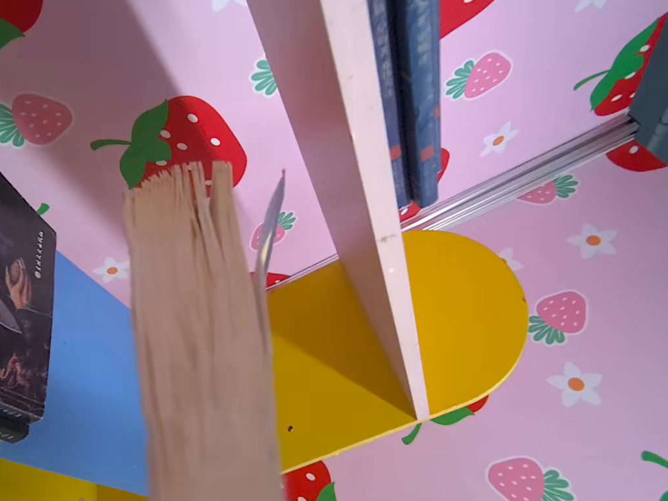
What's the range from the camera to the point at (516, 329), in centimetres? about 49.0 centimeters
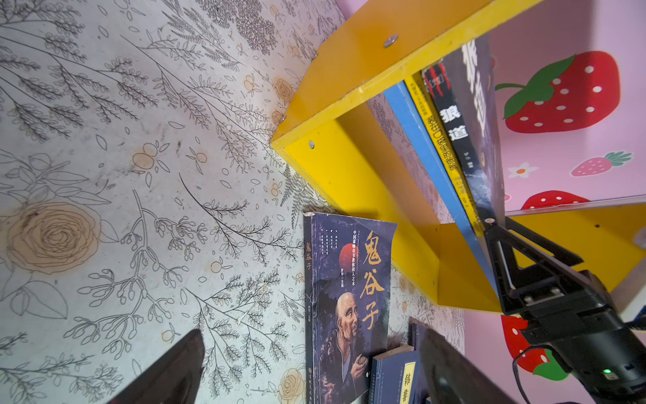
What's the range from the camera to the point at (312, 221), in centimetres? about 25.9 centimeters
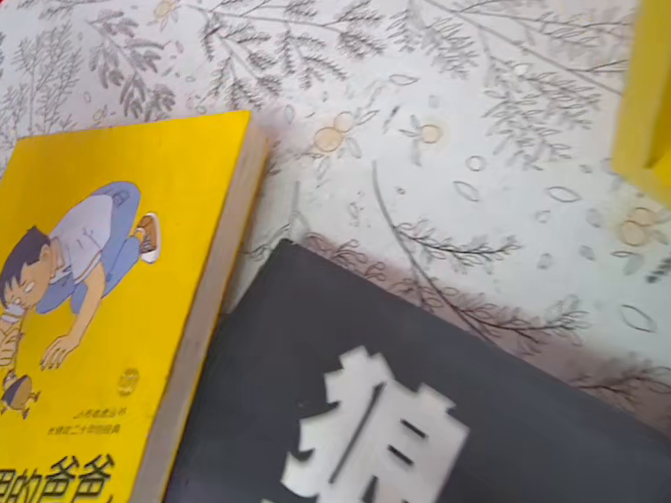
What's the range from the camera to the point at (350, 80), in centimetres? about 26.0 centimeters
